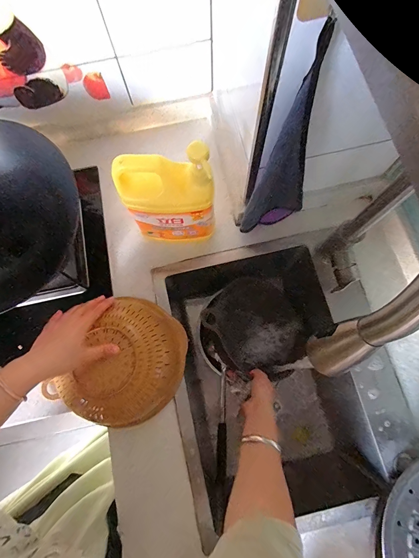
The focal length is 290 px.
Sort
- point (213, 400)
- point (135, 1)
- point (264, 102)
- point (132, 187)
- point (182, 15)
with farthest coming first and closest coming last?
point (213, 400), point (182, 15), point (135, 1), point (132, 187), point (264, 102)

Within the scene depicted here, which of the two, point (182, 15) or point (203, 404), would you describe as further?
point (203, 404)

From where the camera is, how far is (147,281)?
1.931 feet

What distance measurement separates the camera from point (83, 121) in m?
0.646

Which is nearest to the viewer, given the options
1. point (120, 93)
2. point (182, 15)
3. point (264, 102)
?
point (264, 102)

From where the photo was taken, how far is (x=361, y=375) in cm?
52.7

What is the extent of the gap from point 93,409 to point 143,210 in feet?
1.066

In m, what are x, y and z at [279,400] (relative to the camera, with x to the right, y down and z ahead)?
(0.178, 0.310, 0.727)

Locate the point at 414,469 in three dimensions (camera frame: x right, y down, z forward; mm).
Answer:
(279, 259, 388)

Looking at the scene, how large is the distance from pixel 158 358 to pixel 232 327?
0.909ft

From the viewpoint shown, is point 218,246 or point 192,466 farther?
point 218,246

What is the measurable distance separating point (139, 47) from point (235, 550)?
0.785 meters

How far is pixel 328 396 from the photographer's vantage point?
72.5 cm

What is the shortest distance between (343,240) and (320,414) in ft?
1.503

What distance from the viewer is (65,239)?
640mm

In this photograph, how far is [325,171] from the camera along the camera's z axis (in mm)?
561

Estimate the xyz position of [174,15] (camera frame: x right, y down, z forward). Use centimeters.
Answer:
(-6.4, -48.3, 52.3)

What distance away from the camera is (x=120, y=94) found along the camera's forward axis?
0.603 m

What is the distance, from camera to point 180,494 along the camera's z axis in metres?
0.509

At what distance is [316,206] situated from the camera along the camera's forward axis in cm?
61.0

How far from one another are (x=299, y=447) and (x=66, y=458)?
0.550 metres

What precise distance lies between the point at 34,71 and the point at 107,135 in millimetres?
179

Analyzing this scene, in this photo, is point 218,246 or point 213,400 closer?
point 218,246
